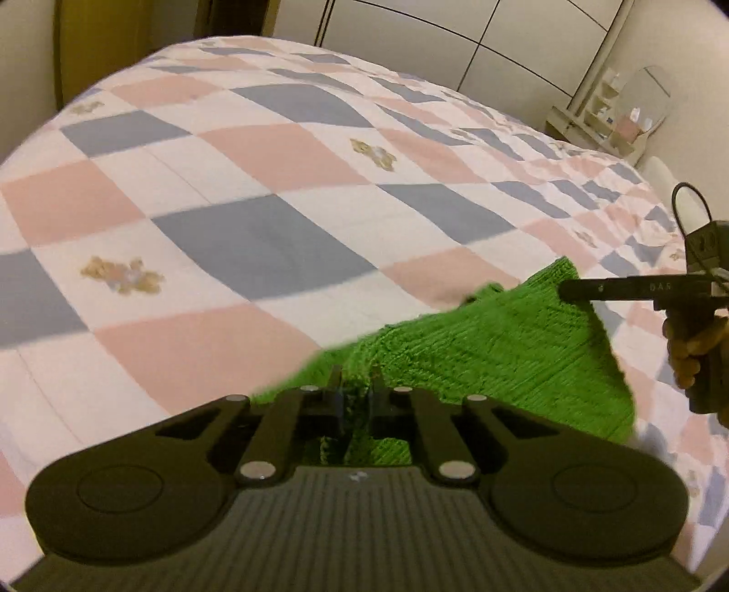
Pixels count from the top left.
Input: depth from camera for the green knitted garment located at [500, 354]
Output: It's 219 mm away.
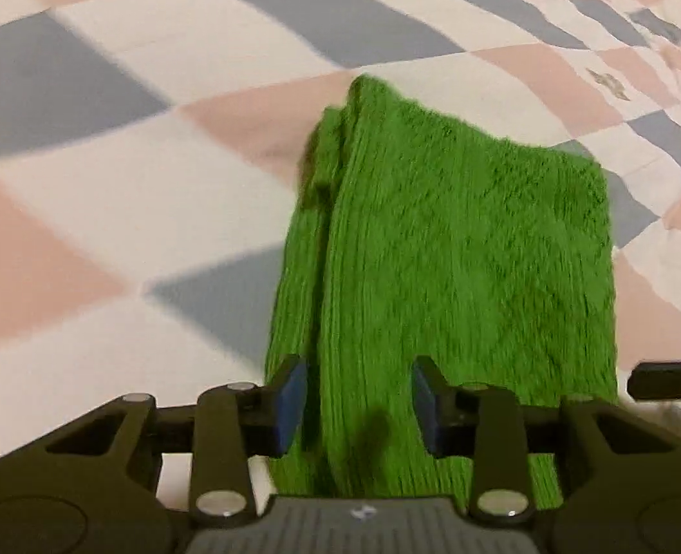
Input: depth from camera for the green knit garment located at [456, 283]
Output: It's 252 mm away.
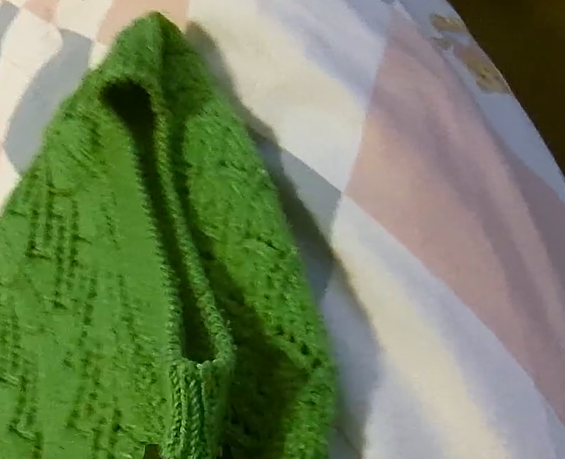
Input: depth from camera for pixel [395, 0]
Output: It's 262 mm away.
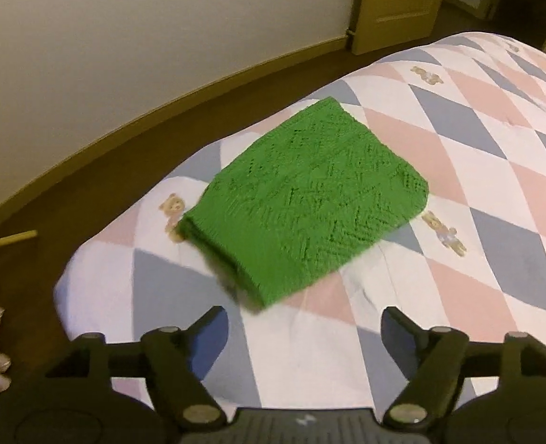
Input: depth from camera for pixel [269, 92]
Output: It's 1465 mm away.
